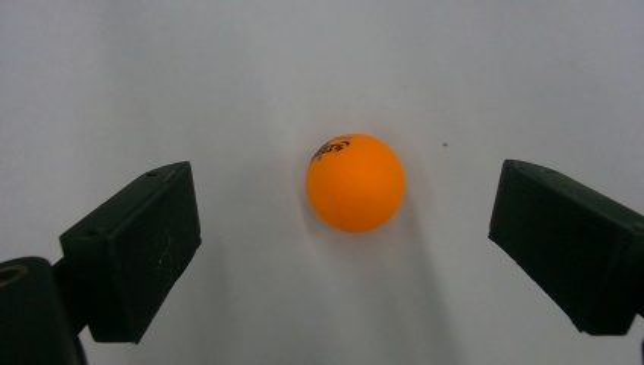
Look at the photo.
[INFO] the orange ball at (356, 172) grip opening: 1.4 inches.
